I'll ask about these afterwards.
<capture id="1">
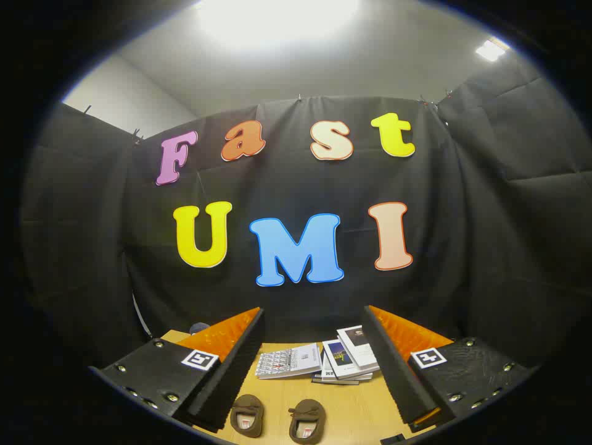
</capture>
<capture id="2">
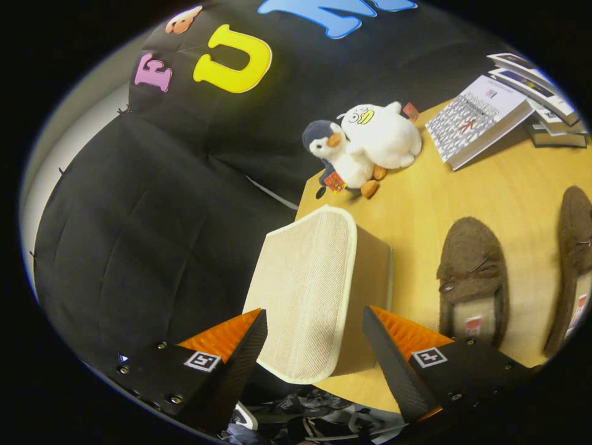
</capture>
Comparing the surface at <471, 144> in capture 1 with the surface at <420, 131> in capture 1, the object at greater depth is the surface at <420, 131> in capture 1.
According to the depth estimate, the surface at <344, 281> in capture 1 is 73.0 centimeters from the camera.
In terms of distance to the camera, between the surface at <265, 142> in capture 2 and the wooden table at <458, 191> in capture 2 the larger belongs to the surface at <265, 142> in capture 2.
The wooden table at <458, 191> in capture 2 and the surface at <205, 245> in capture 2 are 101.0 centimeters apart.
